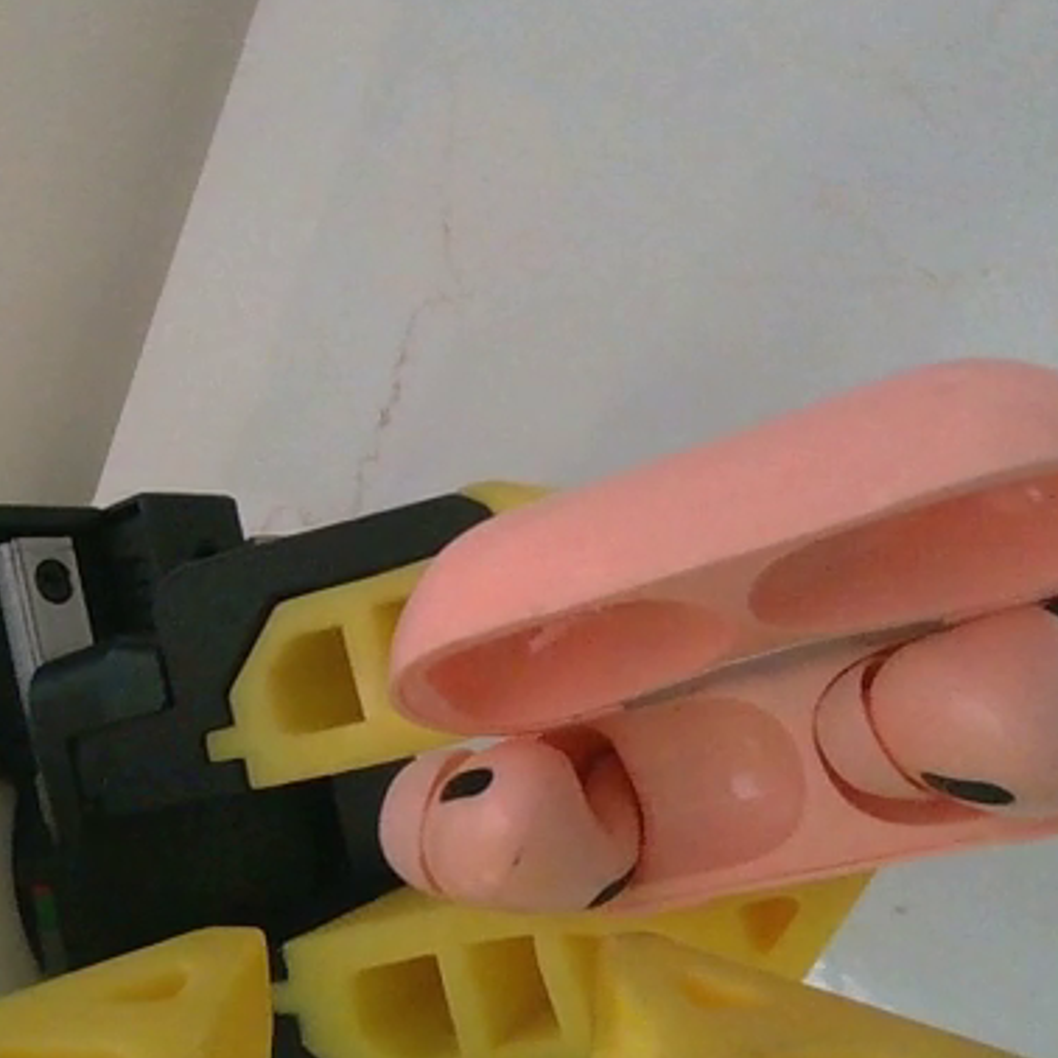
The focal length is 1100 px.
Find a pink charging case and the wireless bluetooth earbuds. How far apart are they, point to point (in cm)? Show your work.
Pink charging case: pixel (801, 519), depth ≈ 7.4 cm
Wireless bluetooth earbuds: pixel (969, 715), depth ≈ 7.9 cm
Gap in the image plane ≈ 2.0 cm
Depth gap = 7.9 - 7.4 = 0.5 cm
Distance = √(gap in the image plane² + depth gap²) = √(2.0² + 0.5²) = 2.1 cm
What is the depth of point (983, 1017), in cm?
24.8
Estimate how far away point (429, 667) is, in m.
0.092
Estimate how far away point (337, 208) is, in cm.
45.6
